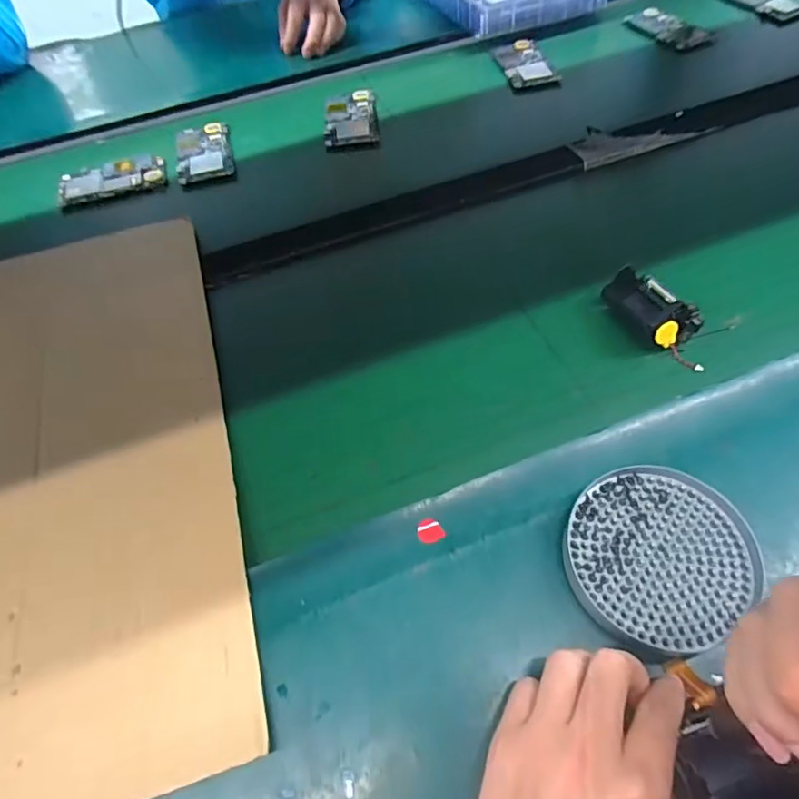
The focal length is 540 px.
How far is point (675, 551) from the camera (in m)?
0.339
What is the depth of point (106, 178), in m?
0.636
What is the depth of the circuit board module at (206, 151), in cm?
66.2
